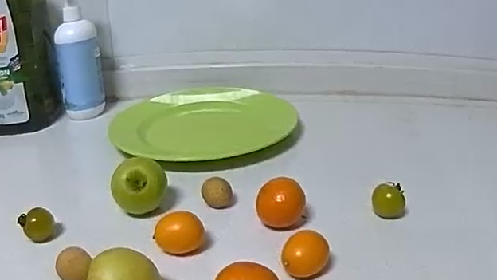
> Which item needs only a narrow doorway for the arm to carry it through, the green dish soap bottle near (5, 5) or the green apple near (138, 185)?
The green apple.
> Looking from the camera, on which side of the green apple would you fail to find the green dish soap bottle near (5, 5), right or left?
Right.
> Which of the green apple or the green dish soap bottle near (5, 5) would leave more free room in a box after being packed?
The green apple.
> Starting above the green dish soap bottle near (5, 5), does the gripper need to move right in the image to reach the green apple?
Yes.
